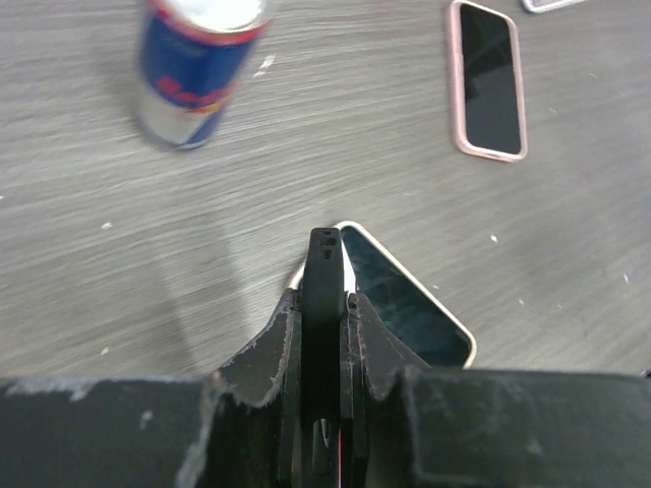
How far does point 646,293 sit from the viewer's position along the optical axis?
46.6 centimetres

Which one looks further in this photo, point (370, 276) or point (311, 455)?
point (370, 276)

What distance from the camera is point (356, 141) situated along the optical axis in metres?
0.346

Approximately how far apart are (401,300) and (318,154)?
125 millimetres

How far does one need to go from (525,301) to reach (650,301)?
191mm

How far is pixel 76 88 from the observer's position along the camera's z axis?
0.889ft

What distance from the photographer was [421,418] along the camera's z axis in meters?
0.034

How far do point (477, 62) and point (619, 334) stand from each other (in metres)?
0.308

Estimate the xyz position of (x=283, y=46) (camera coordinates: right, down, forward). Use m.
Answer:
(-0.032, -0.151, 0.335)

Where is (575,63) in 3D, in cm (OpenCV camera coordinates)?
(28.1, -20.3, 48.3)

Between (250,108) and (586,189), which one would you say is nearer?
(250,108)

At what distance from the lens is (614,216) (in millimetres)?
466

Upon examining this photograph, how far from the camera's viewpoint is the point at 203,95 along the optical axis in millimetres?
216

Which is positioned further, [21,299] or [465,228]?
[465,228]

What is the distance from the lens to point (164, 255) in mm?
274

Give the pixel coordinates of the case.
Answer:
(322, 259)

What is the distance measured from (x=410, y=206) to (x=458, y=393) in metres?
0.331

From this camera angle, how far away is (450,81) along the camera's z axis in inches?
15.70
